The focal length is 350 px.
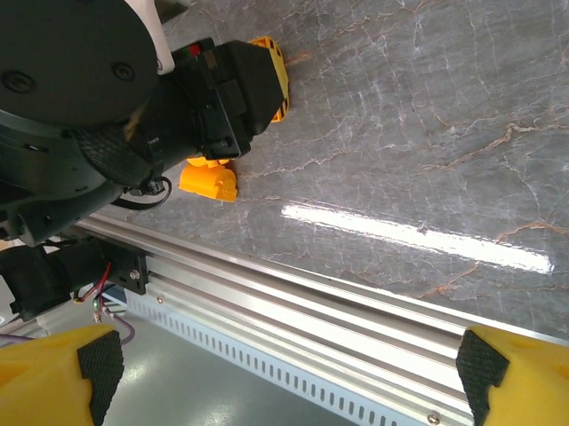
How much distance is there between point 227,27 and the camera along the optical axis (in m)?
0.30

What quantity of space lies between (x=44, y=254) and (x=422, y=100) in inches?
18.49

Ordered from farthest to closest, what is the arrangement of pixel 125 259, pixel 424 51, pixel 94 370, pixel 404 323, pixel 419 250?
1. pixel 125 259
2. pixel 404 323
3. pixel 419 250
4. pixel 424 51
5. pixel 94 370

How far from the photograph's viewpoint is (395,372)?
0.32m

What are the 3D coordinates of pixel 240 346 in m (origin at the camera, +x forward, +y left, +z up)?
(0.422, 0.058, -0.167)

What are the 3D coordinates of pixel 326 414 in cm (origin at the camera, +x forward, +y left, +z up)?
(37.9, -4.2, -22.5)

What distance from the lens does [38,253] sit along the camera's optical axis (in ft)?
1.41

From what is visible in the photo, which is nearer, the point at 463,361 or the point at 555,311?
the point at 463,361

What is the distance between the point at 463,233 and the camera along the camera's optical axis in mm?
253

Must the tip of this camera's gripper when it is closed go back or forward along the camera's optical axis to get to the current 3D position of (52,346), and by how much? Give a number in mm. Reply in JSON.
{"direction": "back", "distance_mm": 17}

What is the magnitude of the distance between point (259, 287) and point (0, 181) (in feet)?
0.91

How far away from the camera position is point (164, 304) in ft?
1.58

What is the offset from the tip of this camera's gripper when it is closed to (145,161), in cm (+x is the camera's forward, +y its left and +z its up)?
(5.9, 6.3, 5.6)

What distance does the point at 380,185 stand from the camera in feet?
0.90

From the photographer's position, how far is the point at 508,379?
0.239 ft

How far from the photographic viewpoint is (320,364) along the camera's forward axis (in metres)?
0.36

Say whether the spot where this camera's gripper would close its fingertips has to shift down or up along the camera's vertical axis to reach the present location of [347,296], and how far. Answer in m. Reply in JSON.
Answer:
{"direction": "down", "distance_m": 0.045}

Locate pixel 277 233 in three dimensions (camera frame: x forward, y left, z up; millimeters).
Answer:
(341, 10, -23)

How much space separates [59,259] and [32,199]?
380 millimetres

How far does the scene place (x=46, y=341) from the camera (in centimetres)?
8.0

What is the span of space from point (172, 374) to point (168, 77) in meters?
0.48

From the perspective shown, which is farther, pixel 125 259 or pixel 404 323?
pixel 125 259

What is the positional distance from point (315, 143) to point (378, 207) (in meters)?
0.07

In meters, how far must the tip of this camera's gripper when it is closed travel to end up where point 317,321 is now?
0.27

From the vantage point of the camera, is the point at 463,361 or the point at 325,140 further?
the point at 325,140

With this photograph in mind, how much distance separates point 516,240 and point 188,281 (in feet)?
1.16

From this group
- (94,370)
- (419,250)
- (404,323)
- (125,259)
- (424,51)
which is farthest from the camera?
(125,259)
